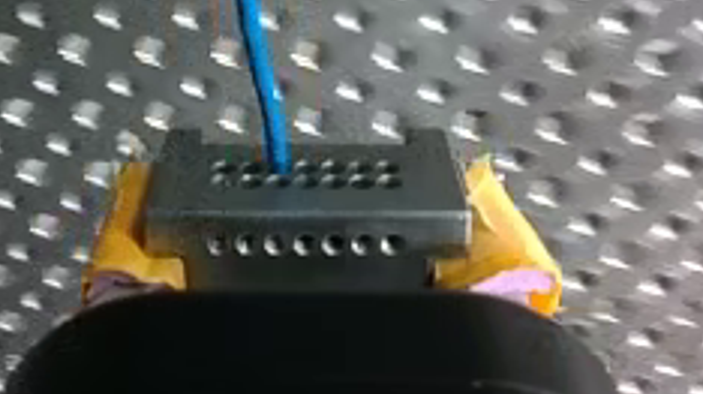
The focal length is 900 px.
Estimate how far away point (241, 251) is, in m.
0.12
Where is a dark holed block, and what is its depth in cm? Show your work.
Location: (343, 224)
Opposite edges: (145, 210), (467, 210)
Size in the image = 467 - 145 = 322 px
Actual size ≈ 4.0 cm
Distance from the camera = focal length * actual size / size in the image = 900 * 4.0 / 322 = 11.2 cm
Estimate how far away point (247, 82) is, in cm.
22.8
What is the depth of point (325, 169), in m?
0.12
